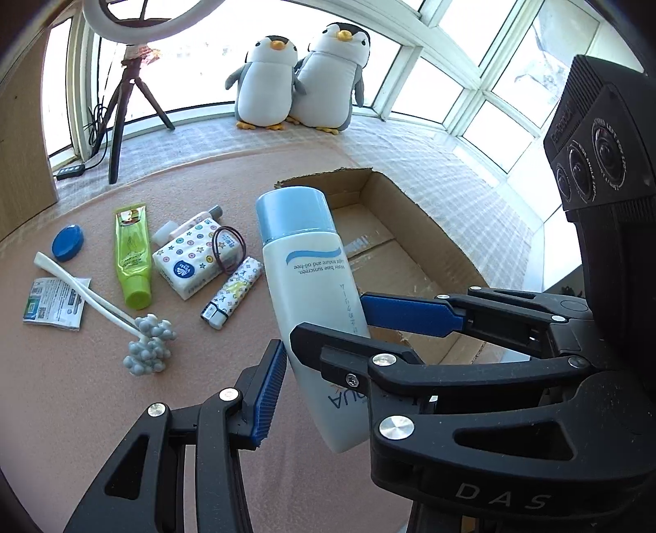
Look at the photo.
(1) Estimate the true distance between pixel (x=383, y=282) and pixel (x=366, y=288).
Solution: Somewhere around 0.028 m.
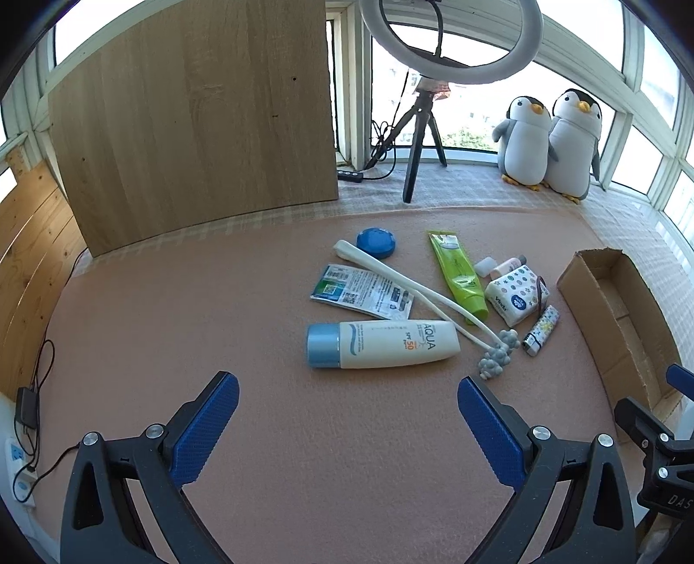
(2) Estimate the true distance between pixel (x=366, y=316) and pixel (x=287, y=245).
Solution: Somewhere around 0.154 m.
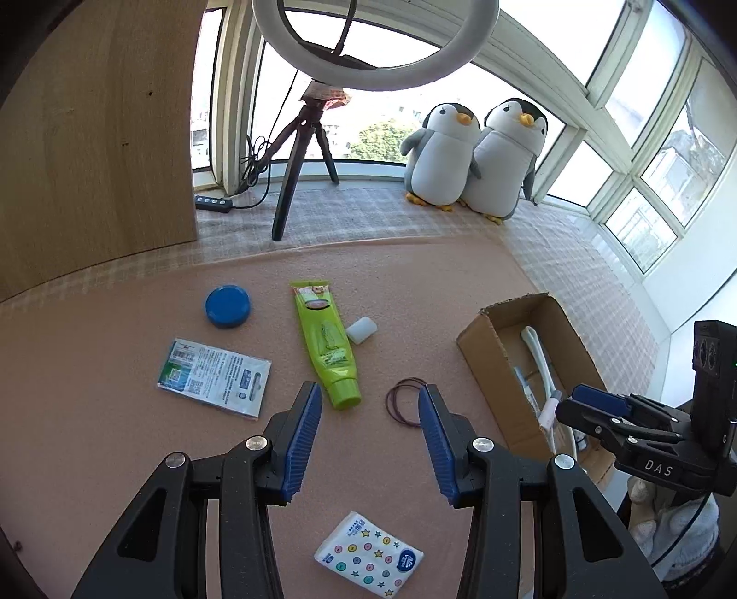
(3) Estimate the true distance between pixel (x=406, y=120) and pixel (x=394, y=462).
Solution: Somewhere around 0.574 m.
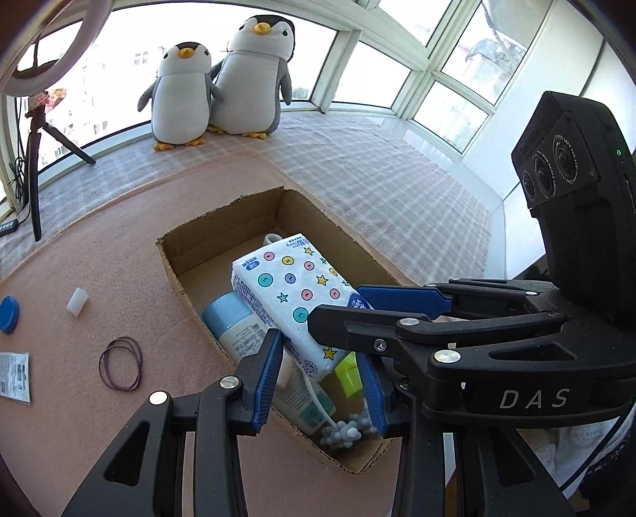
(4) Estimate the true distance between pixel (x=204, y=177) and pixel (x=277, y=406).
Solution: Somewhere around 0.344 m.
